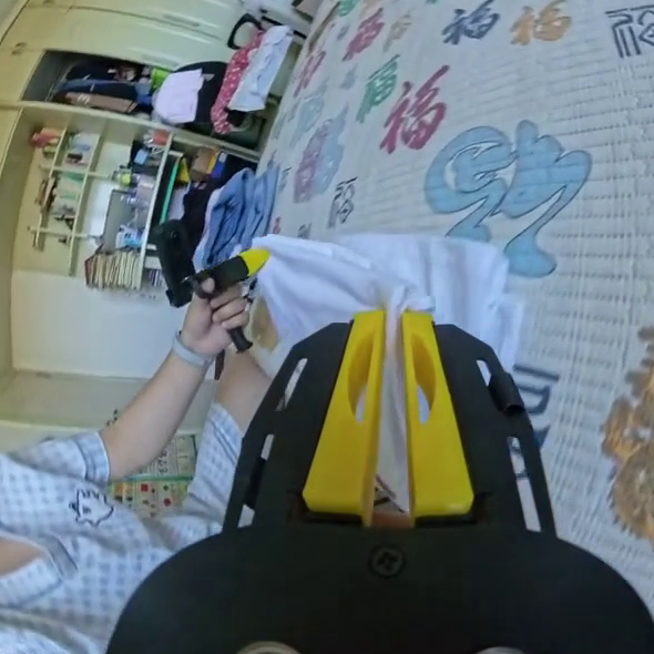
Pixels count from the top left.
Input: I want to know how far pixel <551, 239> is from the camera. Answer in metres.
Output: Roughly 0.157 metres.
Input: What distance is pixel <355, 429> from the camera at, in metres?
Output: Roughly 0.075 metres.
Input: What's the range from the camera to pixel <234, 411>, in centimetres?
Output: Roughly 60.1 centimetres.
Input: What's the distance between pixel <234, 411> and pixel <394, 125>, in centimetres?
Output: Roughly 55.4 centimetres.
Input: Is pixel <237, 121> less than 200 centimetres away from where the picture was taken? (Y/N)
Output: Y.
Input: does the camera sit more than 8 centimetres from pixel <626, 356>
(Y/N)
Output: Y.
